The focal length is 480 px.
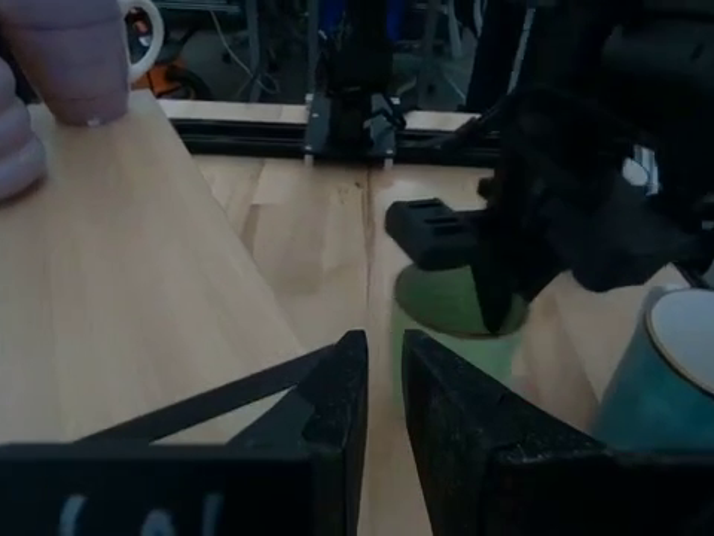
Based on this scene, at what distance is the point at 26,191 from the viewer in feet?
1.021

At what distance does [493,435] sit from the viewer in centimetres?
6.2

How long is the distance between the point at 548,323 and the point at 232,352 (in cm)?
33.3

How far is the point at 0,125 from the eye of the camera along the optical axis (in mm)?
277

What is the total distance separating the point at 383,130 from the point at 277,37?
112.83 inches

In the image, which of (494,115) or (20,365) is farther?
(494,115)

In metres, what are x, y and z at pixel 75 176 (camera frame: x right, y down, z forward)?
(-0.195, -0.063, 0.328)

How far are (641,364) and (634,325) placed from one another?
0.189 metres

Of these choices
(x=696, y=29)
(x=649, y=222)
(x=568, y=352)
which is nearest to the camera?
(x=696, y=29)

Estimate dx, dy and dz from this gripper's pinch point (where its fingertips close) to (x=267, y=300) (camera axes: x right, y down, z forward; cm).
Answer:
(-5.4, -0.4, 13.7)

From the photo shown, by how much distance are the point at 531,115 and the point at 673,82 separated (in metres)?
0.078

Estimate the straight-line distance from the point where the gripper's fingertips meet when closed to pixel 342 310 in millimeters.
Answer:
341

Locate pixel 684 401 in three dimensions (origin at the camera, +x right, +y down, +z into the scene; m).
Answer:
(0.182, 0.074, 0.268)

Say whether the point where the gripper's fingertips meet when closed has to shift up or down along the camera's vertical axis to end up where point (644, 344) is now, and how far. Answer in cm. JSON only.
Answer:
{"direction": "down", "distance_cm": 2.6}

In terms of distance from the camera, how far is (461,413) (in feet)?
0.226

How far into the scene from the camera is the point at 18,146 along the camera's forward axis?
293 millimetres

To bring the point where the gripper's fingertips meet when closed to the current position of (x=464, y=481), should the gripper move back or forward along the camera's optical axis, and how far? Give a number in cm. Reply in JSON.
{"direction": "back", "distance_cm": 4.0}

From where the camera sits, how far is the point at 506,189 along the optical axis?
281 mm

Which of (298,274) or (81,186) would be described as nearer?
(81,186)

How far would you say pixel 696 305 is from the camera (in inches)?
11.96

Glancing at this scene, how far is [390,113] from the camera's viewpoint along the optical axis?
676 mm

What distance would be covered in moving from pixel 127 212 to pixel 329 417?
10.91 inches

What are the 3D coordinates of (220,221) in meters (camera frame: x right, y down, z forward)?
(-0.084, -0.029, 0.297)

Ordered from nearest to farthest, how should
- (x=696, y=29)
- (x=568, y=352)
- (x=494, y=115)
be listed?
(x=696, y=29)
(x=568, y=352)
(x=494, y=115)

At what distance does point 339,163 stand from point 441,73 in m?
2.930

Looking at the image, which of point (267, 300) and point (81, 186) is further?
point (81, 186)

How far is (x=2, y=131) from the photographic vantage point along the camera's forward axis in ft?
0.915
